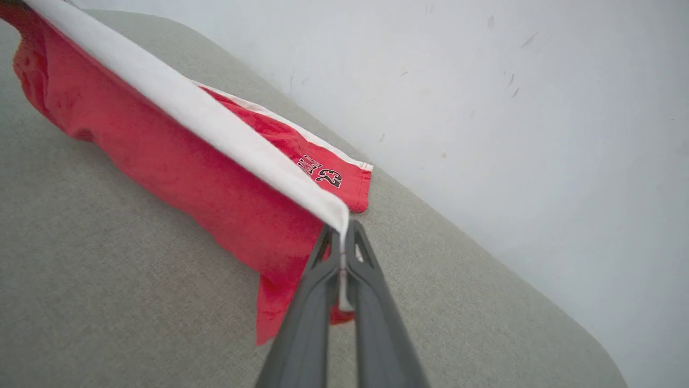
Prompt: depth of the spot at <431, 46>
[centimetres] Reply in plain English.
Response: Roughly 44cm.

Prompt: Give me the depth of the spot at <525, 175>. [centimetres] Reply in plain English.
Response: The spot at <525, 175> sits about 45cm away.

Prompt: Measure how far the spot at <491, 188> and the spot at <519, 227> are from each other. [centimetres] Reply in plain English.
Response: Approximately 9cm.

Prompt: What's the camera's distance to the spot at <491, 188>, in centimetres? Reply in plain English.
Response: It's about 49cm away.

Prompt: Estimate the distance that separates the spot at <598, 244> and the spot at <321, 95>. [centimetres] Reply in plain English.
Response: About 60cm apart.

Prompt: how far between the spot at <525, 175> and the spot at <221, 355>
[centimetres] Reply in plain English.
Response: Straight line: 50cm.

